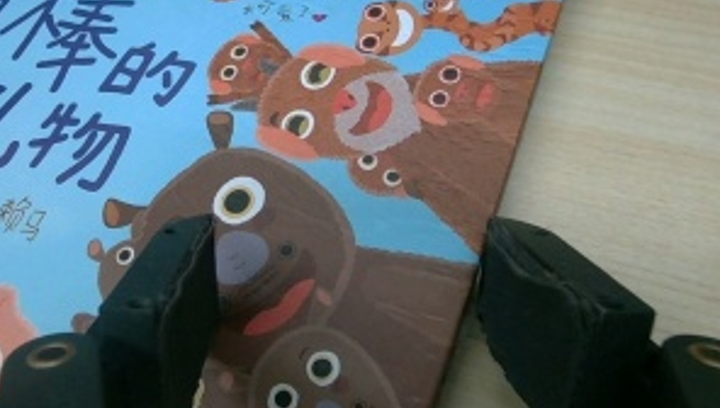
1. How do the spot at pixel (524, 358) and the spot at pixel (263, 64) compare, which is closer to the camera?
the spot at pixel (524, 358)
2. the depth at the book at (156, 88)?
146mm
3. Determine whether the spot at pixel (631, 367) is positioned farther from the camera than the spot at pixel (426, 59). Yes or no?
no
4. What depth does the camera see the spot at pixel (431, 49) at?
129mm
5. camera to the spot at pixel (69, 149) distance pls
140mm
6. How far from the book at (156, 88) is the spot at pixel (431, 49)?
76mm
